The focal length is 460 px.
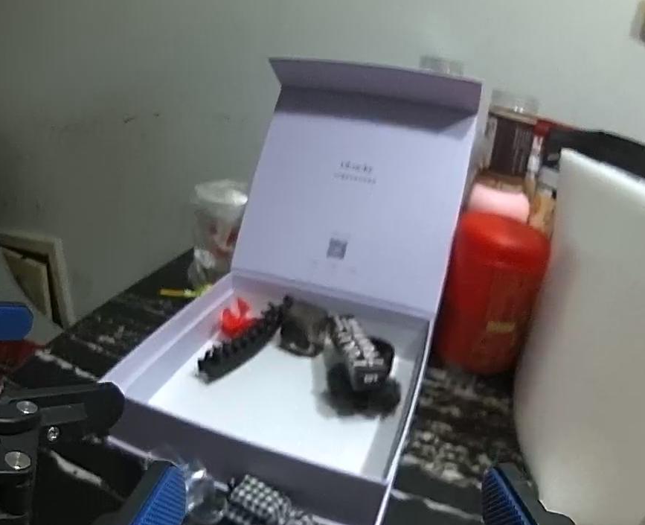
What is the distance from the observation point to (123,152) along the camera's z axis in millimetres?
800

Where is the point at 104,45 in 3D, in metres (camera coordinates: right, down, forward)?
(-0.408, -0.428, 0.736)

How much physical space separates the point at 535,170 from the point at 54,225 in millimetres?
968

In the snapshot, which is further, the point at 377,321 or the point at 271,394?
the point at 377,321

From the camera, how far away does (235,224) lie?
513 millimetres

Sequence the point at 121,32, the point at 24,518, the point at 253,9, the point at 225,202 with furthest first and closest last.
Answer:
the point at 121,32, the point at 253,9, the point at 225,202, the point at 24,518

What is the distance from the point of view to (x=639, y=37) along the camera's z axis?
1.508ft

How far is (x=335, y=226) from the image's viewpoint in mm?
476

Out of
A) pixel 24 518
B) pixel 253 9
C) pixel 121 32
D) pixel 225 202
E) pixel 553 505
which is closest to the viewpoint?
pixel 24 518

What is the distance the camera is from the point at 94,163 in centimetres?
83.3

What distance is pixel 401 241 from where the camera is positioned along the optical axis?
0.458 m

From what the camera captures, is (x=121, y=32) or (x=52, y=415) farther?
(x=121, y=32)

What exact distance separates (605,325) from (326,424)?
0.238 meters

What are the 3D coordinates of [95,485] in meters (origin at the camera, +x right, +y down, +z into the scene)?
(-0.173, 0.159, 0.283)

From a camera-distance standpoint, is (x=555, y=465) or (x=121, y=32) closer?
(x=555, y=465)

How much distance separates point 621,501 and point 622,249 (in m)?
0.173

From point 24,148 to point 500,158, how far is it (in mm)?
989

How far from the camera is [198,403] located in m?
0.377

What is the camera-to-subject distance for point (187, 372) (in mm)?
415

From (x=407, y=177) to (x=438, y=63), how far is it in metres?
0.193

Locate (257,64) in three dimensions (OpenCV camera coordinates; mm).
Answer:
(-101, -311, 663)

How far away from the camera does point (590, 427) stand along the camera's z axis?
27.3 cm

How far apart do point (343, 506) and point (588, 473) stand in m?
0.182
